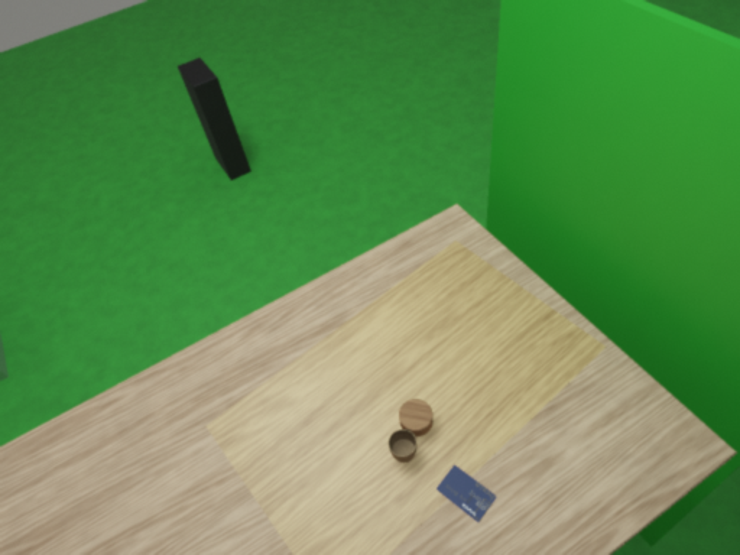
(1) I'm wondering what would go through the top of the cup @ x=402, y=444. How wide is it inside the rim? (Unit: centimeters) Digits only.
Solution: 4.7
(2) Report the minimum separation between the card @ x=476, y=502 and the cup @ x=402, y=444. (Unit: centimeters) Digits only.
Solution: 6.0
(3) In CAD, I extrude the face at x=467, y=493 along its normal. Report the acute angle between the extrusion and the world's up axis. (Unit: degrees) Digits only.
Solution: 0
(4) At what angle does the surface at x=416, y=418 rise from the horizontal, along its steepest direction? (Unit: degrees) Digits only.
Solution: 0
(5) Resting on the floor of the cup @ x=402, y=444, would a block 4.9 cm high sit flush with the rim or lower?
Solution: no
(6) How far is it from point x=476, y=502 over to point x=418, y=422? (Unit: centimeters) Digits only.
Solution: 15.8
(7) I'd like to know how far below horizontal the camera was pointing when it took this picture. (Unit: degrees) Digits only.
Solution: 50
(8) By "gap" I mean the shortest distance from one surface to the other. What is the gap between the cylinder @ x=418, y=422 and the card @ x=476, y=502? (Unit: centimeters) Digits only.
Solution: 7.2
